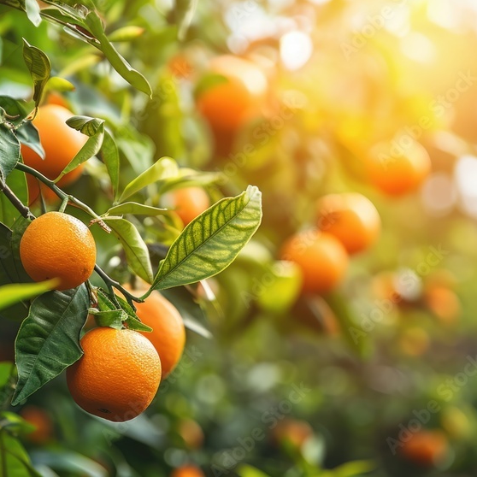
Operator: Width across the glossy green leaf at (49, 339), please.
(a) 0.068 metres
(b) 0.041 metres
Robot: (b) 0.041 metres
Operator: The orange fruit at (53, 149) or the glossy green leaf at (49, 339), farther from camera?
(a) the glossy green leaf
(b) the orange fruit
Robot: (b) the orange fruit
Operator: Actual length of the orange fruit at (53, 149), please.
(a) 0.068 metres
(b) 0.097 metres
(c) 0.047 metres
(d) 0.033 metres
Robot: (a) 0.068 metres
